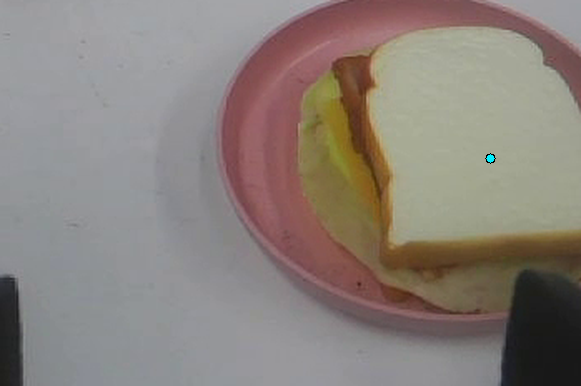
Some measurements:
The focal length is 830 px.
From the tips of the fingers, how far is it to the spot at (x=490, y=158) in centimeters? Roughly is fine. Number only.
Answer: 28
